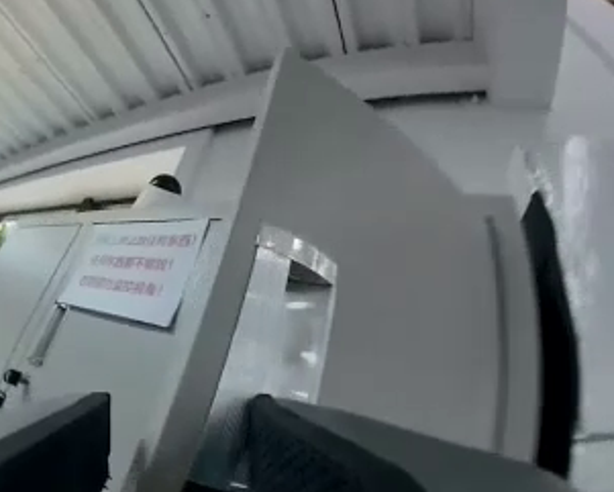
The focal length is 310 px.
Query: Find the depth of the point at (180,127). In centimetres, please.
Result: roughly 130.9 centimetres
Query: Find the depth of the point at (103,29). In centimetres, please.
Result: roughly 102.8 centimetres
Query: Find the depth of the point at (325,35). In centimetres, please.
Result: roughly 114.6 centimetres
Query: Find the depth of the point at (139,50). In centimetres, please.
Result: roughly 115.6 centimetres
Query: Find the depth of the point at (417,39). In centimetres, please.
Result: roughly 113.5 centimetres
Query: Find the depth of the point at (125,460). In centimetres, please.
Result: roughly 22.6 centimetres
